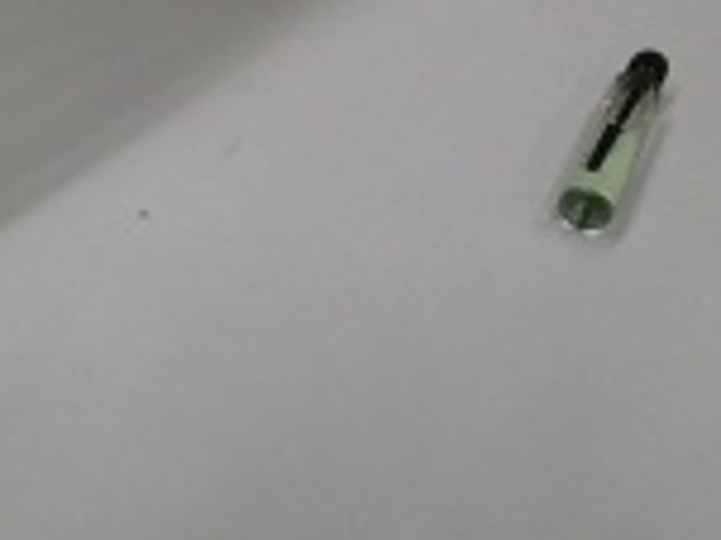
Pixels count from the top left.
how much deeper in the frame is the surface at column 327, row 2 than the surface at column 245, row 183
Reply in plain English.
Just about 48 mm.
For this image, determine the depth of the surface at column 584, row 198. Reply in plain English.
About 203 mm from the camera.
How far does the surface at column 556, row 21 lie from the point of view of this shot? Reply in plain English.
Approximately 251 mm.
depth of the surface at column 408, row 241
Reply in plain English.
Roughly 197 mm from the viewpoint.
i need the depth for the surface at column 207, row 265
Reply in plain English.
The camera is 188 mm from the surface at column 207, row 265.
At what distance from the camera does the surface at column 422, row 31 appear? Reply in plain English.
246 mm, roughly.
